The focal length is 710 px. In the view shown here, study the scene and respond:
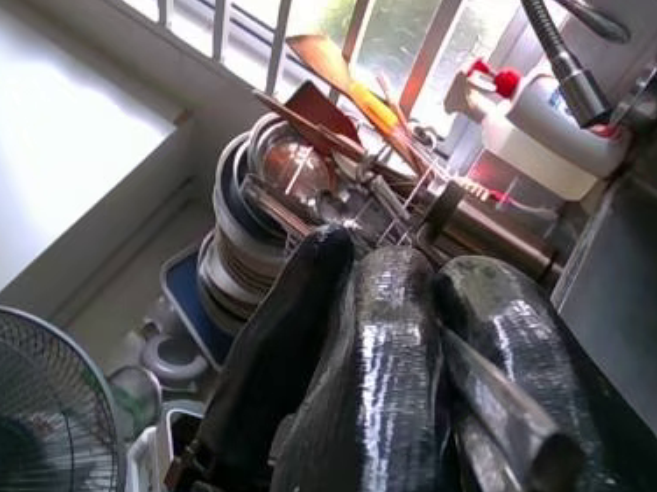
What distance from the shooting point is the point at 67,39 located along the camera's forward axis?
4.008 ft

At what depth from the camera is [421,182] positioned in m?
0.896

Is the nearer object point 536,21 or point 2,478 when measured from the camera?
point 536,21

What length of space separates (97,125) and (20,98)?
0.419 feet

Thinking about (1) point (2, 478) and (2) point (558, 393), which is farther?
(1) point (2, 478)

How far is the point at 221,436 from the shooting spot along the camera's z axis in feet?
0.631

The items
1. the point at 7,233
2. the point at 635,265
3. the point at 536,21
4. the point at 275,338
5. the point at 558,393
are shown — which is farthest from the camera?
the point at 7,233

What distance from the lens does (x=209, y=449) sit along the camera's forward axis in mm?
196

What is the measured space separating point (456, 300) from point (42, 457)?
2.604 feet

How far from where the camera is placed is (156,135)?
3.866 ft

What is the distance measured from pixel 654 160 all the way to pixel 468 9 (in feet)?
0.936

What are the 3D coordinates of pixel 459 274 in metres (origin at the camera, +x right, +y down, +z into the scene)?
(0.016, 0.003, 0.085)

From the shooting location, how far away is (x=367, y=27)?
0.897 m

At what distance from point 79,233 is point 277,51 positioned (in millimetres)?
441

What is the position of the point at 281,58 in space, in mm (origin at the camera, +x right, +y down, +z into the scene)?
(-66, -268, 990)

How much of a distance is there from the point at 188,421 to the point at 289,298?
100 millimetres

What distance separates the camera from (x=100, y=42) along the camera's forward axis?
121.1 centimetres

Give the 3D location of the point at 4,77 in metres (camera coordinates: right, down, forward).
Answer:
(-0.530, -0.277, 1.171)

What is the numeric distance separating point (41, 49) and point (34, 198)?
283 mm

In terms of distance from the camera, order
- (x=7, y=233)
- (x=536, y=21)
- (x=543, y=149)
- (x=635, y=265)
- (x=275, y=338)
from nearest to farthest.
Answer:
(x=275, y=338) → (x=536, y=21) → (x=635, y=265) → (x=543, y=149) → (x=7, y=233)

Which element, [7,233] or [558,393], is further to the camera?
[7,233]

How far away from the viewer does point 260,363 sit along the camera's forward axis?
183 mm

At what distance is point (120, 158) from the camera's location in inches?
45.41
